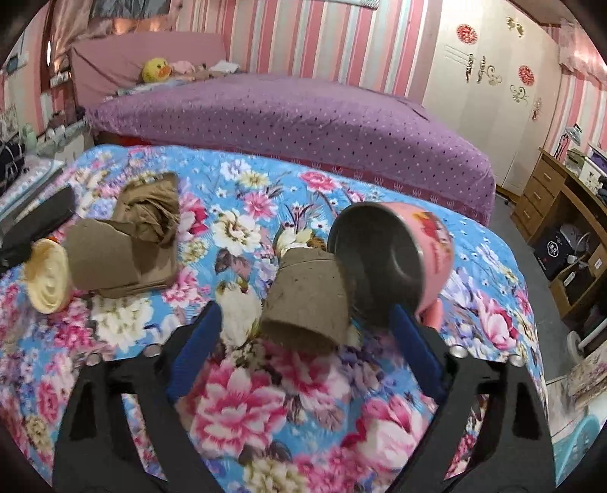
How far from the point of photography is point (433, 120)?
1.03m

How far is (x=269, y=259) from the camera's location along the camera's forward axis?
17.6 centimetres

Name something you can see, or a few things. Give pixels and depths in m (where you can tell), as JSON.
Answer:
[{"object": "wardrobe", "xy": [486, 87]}, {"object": "wooden desk", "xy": [562, 212]}, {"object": "pink tin can", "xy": [395, 262], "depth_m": 0.170}]

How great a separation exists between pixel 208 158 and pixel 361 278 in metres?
0.23

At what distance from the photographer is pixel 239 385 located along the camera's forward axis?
0.11 meters

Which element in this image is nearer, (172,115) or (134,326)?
(134,326)

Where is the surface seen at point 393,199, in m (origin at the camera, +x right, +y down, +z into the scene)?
(0.100, -0.046, 0.244)

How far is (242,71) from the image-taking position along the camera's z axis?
2.17 meters

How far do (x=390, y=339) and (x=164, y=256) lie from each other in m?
0.18

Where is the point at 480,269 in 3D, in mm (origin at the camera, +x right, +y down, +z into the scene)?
(179, 28, 186)

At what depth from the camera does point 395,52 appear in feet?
5.76

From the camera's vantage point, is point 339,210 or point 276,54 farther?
point 276,54

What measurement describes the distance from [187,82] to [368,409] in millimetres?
1956

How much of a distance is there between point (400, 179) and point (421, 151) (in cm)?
12.8

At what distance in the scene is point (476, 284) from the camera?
0.572 feet

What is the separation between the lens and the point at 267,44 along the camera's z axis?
6.408 feet

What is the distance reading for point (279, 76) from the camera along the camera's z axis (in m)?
1.55

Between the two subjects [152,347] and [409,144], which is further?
[409,144]
